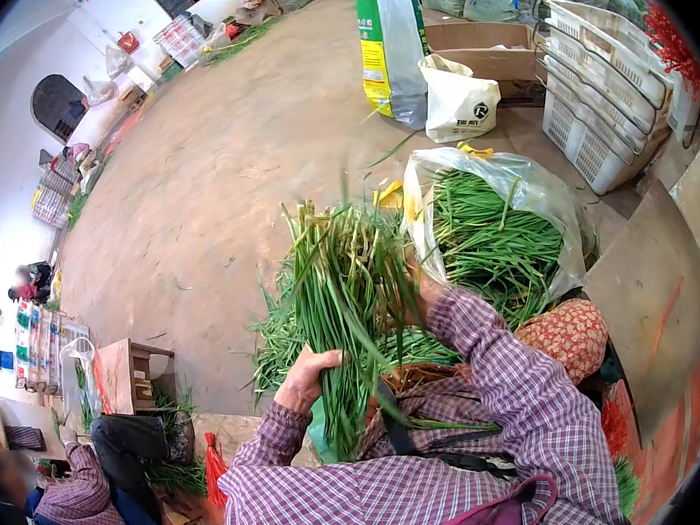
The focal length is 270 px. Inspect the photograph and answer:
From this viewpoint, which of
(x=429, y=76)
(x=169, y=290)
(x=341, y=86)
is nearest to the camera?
(x=429, y=76)

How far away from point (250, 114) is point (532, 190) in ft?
5.451

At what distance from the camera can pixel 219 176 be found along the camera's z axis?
1374mm

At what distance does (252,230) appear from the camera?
1126 mm

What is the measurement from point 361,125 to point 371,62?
13.82 inches

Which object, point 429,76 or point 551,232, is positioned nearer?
point 551,232

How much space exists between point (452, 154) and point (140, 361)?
139.9 cm

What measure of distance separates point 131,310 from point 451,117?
190.7cm

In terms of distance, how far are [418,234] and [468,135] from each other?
572 millimetres

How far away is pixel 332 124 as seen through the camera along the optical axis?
1.193 metres

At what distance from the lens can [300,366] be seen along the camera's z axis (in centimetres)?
34.4

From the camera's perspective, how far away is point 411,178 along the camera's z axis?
754 mm

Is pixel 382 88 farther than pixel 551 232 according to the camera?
Yes

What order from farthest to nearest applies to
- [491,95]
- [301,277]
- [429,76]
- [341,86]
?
[341,86], [429,76], [491,95], [301,277]

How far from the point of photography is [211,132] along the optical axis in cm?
157.5

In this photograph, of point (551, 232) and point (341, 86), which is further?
point (341, 86)

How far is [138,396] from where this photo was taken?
733 mm

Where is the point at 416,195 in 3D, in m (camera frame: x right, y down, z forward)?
(0.191, -0.191, 0.743)

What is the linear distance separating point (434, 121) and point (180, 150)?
1.844m

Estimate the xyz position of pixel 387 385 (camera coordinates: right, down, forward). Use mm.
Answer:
(74, 241, 490)

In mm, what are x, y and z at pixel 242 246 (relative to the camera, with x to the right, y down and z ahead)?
(-464, -71, 1104)

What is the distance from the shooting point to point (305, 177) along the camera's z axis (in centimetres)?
114.5

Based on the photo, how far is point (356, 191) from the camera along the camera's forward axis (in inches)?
39.49
